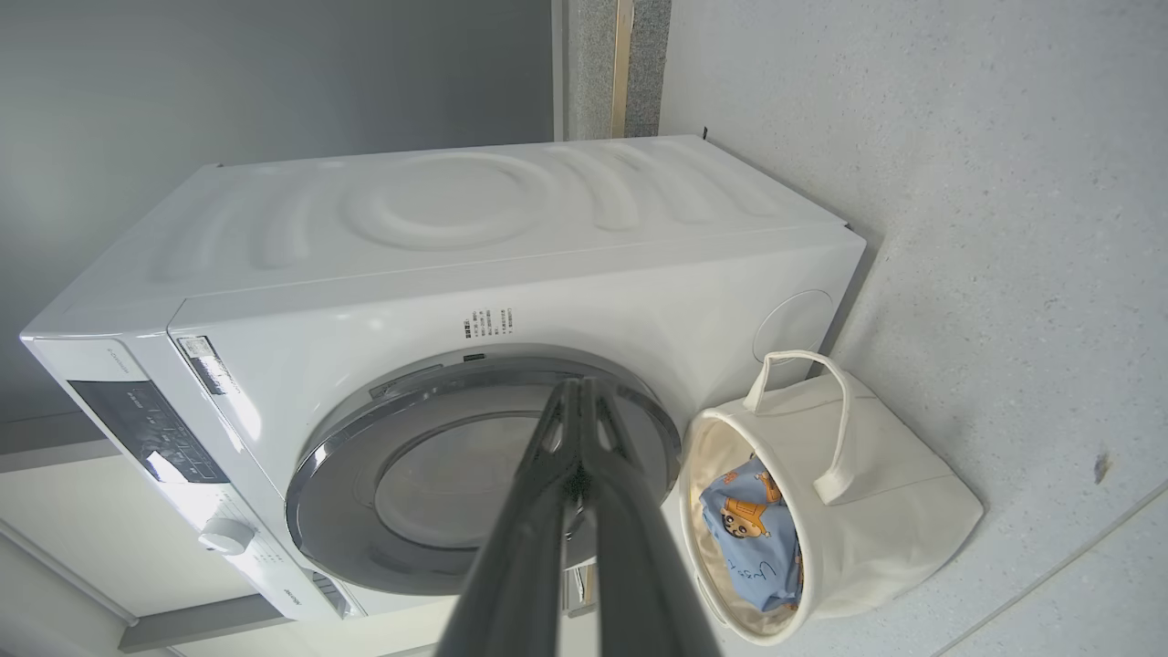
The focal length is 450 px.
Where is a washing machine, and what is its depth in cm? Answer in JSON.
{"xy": [314, 343], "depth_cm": 40.4}
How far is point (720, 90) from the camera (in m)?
0.852
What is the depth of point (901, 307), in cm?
51.1
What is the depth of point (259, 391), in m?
0.419
